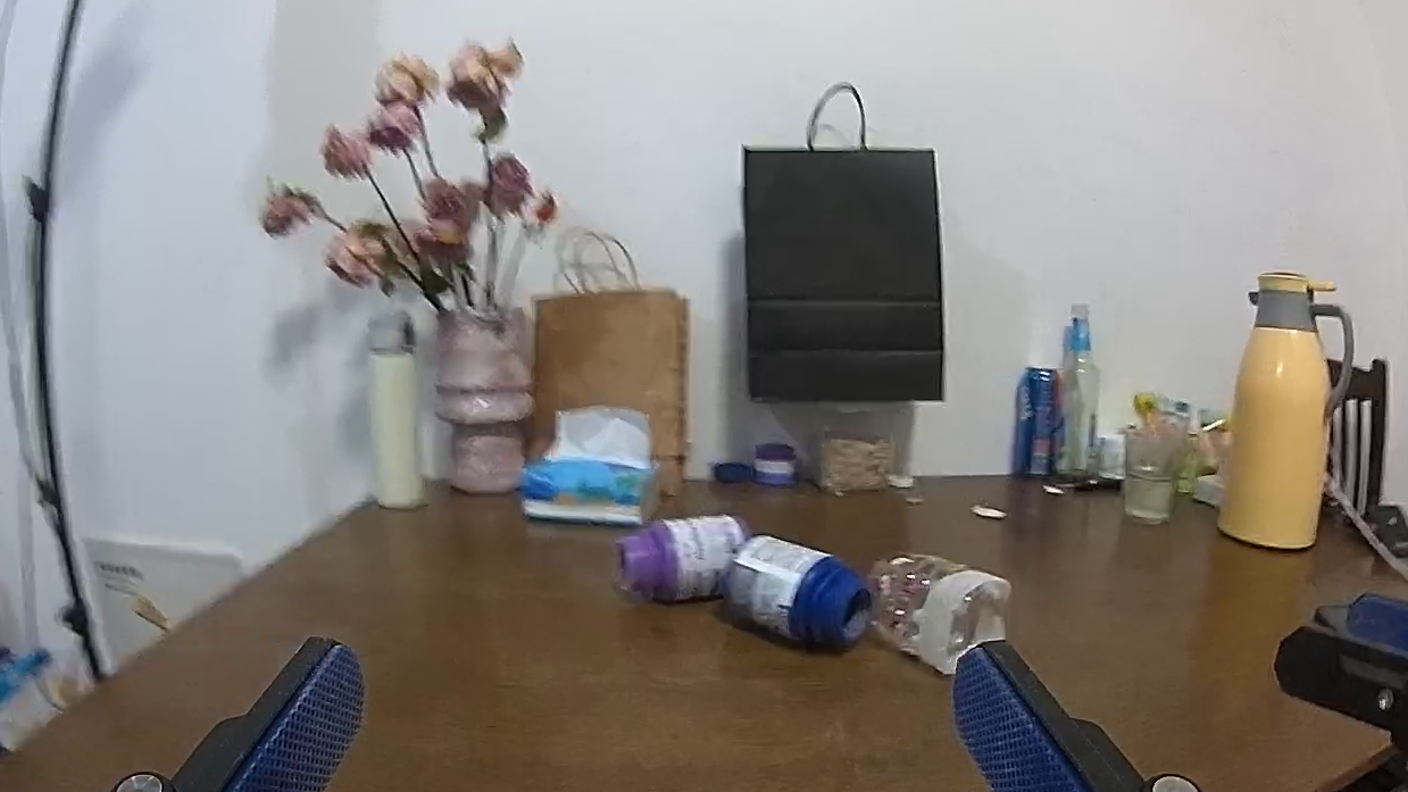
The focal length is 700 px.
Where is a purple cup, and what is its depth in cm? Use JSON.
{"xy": [677, 556], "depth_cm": 52.3}
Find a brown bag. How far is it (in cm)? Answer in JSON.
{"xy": [611, 371], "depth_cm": 90.1}
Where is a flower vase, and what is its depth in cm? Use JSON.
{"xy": [485, 416], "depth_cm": 87.1}
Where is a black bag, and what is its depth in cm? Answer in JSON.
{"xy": [846, 273], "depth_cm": 82.0}
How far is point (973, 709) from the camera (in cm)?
10.1
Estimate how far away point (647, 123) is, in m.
0.909
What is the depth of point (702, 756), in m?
0.339
